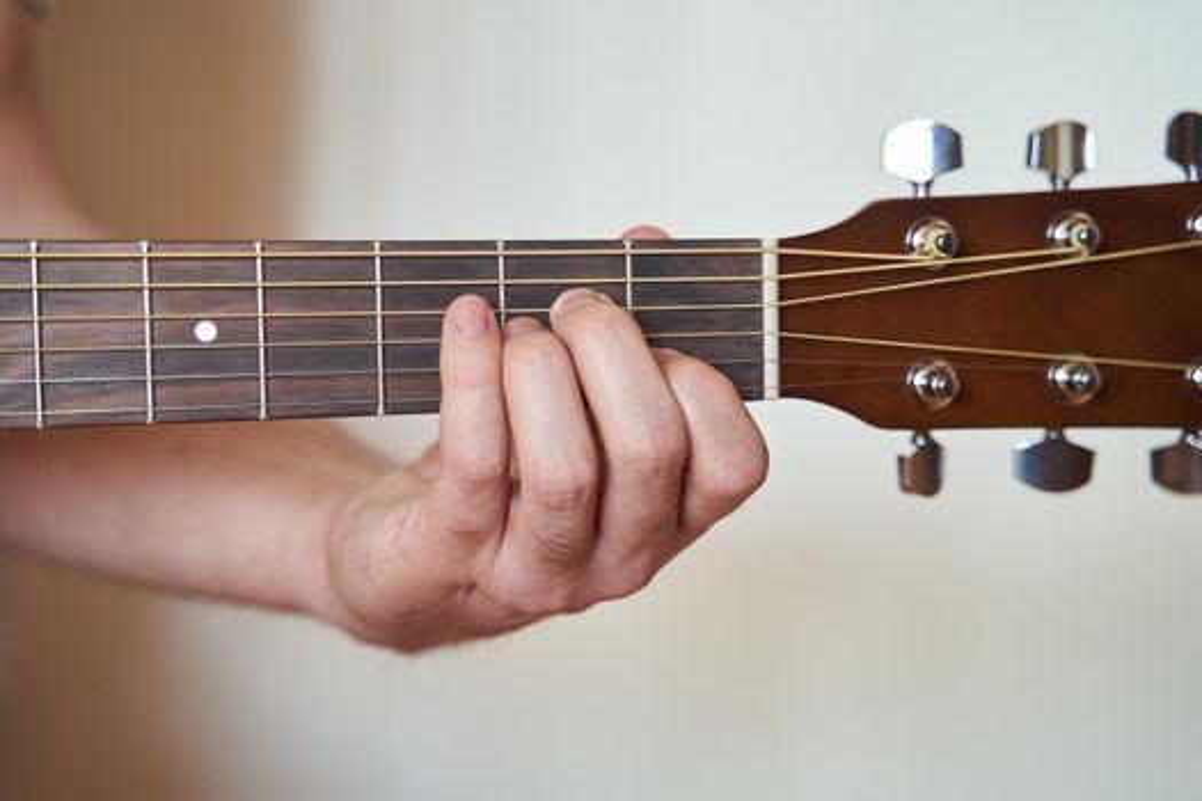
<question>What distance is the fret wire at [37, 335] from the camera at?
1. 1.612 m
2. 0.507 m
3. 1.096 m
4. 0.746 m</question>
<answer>2</answer>
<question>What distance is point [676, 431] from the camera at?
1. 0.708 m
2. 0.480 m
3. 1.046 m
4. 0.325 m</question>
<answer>2</answer>
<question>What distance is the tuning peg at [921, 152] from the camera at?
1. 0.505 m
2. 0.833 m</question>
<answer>1</answer>
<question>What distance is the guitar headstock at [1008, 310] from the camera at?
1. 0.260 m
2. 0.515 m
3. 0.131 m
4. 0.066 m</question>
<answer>2</answer>
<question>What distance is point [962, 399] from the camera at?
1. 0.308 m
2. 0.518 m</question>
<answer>2</answer>
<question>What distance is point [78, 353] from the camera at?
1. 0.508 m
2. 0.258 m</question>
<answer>1</answer>
